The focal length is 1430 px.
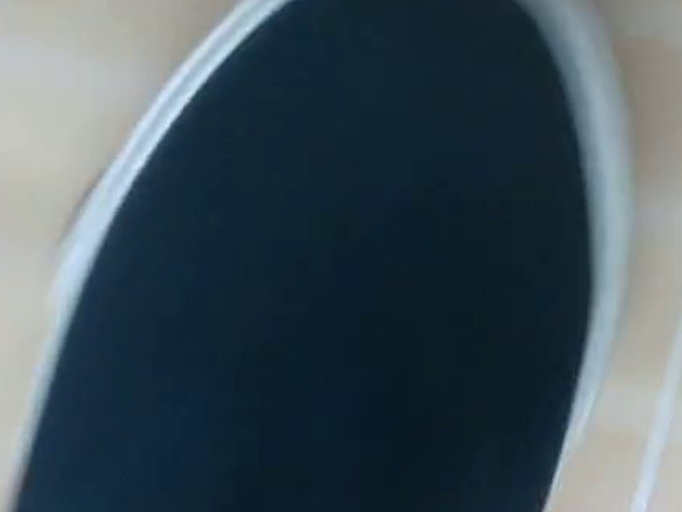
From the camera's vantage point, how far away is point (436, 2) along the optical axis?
24.7 centimetres

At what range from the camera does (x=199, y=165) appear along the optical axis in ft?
0.793

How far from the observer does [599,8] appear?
0.922 feet

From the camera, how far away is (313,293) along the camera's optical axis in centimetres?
23.2

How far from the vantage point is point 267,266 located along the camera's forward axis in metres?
0.234

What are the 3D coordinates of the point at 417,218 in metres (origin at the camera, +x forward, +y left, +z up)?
(0.237, -0.013, 0.006)

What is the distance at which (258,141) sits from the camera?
241 mm

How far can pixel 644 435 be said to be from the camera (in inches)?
10.70

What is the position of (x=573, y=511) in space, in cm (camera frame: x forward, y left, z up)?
(27.1, -4.5, -4.9)

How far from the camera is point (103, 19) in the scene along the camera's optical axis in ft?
0.933

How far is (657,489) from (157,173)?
11.2 cm

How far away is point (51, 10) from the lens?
11.22 inches

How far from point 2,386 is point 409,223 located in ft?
0.301

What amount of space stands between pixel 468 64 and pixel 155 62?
70mm

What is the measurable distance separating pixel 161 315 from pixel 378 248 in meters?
0.037

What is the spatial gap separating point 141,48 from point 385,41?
61mm

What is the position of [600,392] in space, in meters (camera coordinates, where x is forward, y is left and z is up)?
(0.273, -0.050, -0.026)
